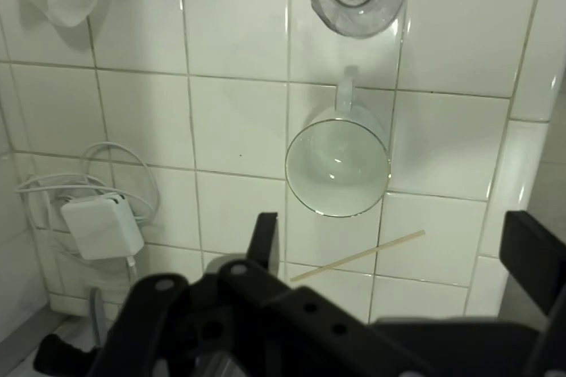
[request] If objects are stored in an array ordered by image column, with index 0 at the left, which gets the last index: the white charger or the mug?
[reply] the mug
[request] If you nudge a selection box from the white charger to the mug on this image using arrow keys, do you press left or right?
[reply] right
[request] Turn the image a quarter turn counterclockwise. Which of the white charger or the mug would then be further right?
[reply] the white charger
